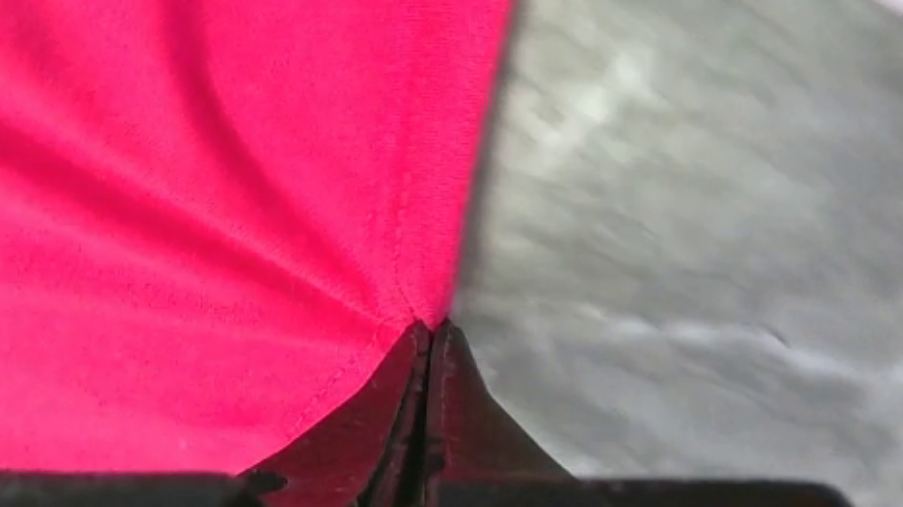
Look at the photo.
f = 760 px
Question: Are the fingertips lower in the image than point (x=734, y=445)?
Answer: no

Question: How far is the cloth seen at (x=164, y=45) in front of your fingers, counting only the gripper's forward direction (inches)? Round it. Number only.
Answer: 1

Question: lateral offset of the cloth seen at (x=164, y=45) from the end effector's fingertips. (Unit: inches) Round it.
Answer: left 2

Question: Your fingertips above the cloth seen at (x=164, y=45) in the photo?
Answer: no

